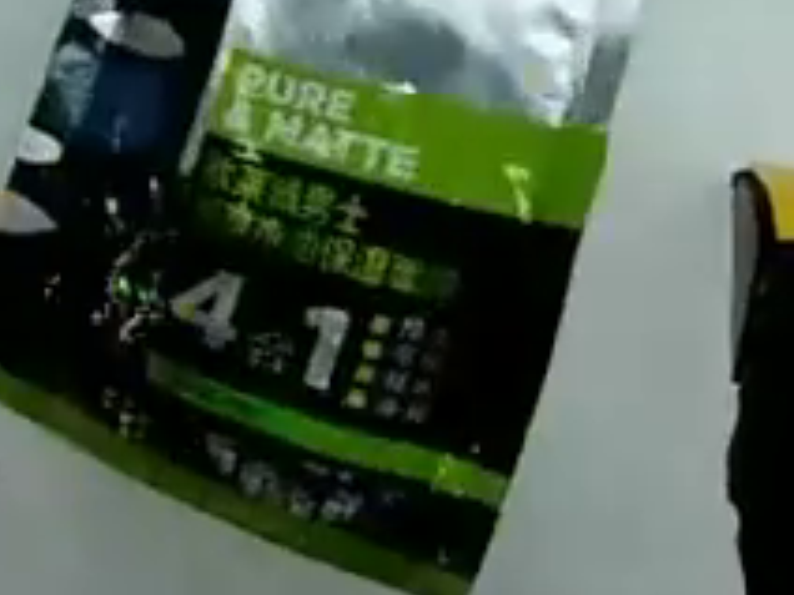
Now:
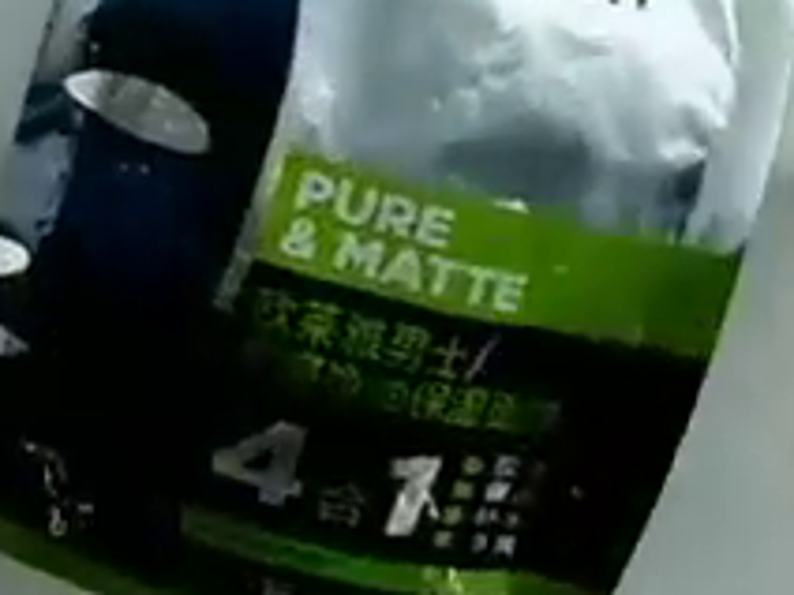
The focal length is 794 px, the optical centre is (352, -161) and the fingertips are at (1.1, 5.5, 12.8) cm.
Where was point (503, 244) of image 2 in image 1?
[395, 119]
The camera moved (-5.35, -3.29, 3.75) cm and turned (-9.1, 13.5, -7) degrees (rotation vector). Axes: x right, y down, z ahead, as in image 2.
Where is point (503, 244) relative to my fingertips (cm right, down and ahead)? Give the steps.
In image 1: (395, 119)
Lens distortion: large, but it mostly cancels out here
Without the rotation = (395, 119) rotated by (9.1, -13.5, 7) degrees = (182, -21)
Parallax in x = 182 − 503 = -321 px
Pixels from centre = 182 − 352 = -170 px
Depth = (focal length × move right − pixels from centre × move ahead) / parallax = (794 × (-5.35) − (-170) × 3.75) / (-321) = (-4247.9 − (-637.5)) / (-321) = -3610.4 / (-321) = 11.2 cm
Right of the camera ≈ 2.4 cm
Down from the camera ≈ 6.4 cm
From the fingertips = (right, down, depth) − fingertips = (2.4, 6.4, 11.2) − (1.1, 5.5, 12.8) = (1.3, 0.9, -1.6) cm
Would the fingertips close on that exact spot? yes
